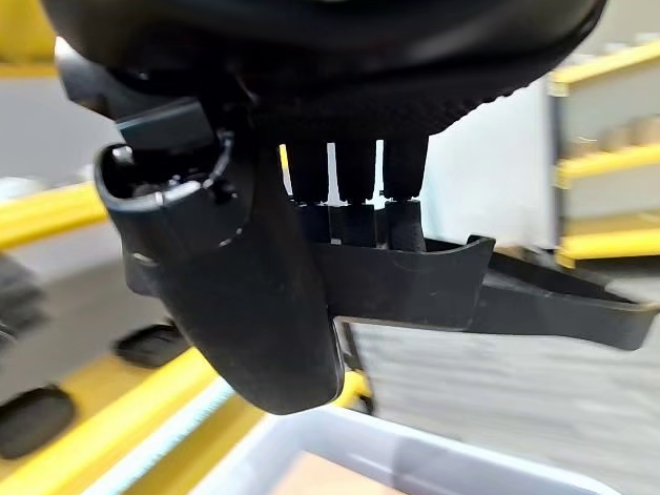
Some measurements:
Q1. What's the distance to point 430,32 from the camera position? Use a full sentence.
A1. Measured from the camera, point 430,32 is 4.3 centimetres away.

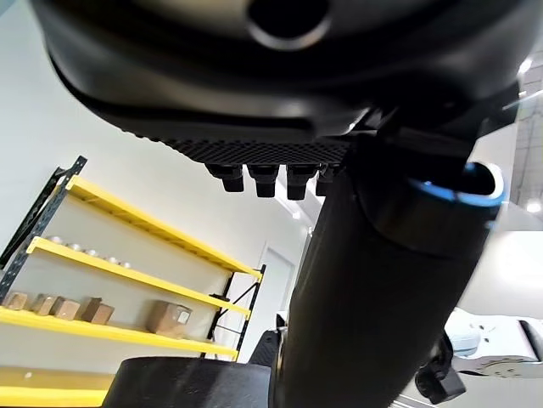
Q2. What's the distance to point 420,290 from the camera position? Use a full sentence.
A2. Measured from the camera, point 420,290 is 6.6 centimetres away.

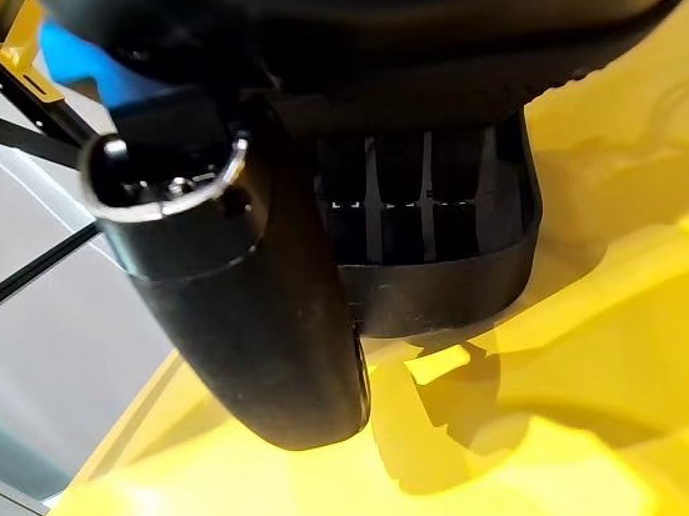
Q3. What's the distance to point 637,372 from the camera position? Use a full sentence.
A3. Measured from the camera, point 637,372 is 9.4 centimetres away.

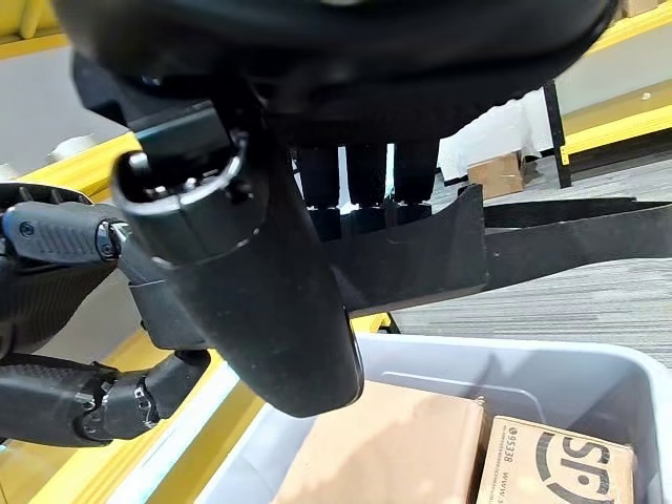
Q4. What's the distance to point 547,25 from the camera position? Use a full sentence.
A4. Measured from the camera, point 547,25 is 4.2 centimetres away.

